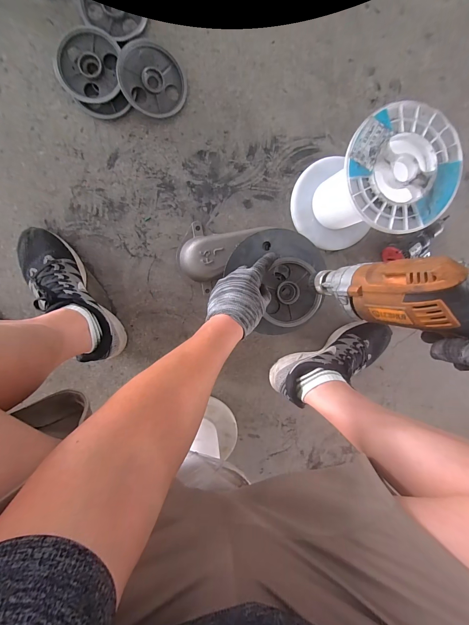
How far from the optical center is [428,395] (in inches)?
28.14

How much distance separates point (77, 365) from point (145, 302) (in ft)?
0.683

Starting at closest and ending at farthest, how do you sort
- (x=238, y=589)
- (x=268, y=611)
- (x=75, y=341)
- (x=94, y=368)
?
1. (x=268, y=611)
2. (x=238, y=589)
3. (x=75, y=341)
4. (x=94, y=368)

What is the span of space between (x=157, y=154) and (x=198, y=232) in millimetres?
176

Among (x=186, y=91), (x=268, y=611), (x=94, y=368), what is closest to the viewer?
(x=268, y=611)

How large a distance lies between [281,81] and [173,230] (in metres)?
0.372

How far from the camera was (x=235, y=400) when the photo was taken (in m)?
0.658

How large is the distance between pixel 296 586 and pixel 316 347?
17.94 inches

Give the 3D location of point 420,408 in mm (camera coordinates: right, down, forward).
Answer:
(488, 254, 715)

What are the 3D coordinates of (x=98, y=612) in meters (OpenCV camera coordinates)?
(-0.071, 0.156, 0.141)

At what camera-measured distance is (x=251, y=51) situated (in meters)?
0.547

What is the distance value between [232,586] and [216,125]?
706mm

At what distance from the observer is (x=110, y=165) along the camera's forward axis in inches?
21.67

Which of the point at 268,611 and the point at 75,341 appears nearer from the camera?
the point at 268,611

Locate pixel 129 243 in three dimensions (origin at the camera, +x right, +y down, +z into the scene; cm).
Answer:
(-22.4, -14.7, 58.0)

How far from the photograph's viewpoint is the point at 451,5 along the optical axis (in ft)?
1.882

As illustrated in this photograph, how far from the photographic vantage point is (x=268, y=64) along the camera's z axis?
54.9 centimetres

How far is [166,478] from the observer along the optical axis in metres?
0.225

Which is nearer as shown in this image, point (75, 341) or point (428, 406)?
point (75, 341)

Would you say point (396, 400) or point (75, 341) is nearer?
point (75, 341)

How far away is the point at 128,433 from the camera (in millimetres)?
207

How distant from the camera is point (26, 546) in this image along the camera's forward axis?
0.474 feet
